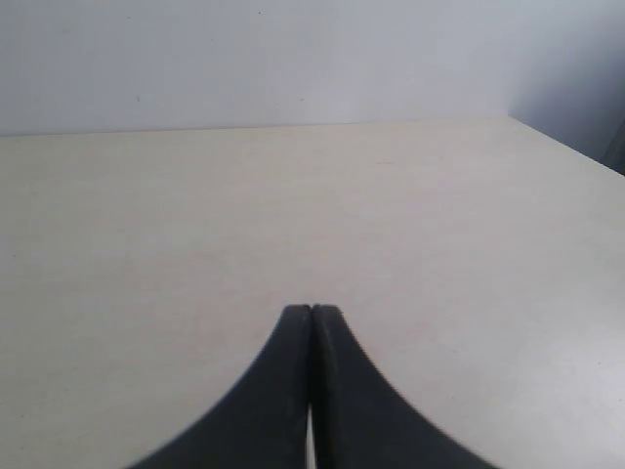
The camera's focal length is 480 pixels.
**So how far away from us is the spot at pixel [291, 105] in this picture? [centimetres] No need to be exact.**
about 75 cm

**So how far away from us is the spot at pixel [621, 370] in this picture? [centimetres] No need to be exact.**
about 44 cm

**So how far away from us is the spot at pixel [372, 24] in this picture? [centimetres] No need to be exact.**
about 74 cm

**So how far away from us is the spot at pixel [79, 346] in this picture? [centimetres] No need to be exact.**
about 34 cm

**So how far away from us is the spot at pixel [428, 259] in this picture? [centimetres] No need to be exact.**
about 53 cm

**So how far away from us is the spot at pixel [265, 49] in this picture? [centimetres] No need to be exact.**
about 67 cm

